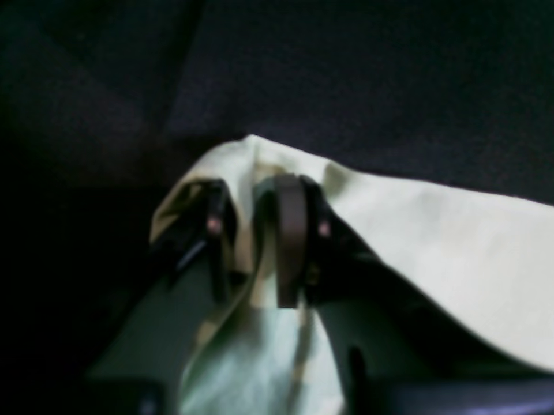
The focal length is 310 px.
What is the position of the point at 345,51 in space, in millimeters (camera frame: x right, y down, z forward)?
(25, -57, 117)

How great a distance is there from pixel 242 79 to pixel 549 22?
0.371 feet

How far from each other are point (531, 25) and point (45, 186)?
194mm

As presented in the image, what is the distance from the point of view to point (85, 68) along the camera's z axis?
121 millimetres

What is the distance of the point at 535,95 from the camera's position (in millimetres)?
115

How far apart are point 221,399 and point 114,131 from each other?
10.8 centimetres

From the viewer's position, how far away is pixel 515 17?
117mm

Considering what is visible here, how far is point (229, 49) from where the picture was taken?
0.118 meters

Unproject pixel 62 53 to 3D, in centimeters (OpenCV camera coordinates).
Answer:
(-8.7, -6.2, 12.2)

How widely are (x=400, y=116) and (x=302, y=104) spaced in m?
0.036

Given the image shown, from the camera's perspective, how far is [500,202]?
11.8cm

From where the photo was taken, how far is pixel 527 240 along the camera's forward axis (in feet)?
0.388

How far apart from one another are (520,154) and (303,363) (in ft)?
0.353

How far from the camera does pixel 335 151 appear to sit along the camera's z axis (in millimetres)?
118

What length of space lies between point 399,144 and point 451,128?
0.75 inches

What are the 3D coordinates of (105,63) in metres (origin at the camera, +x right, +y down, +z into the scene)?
(-0.068, -0.057, 0.121)

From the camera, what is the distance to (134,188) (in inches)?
4.72

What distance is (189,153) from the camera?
4.71 inches
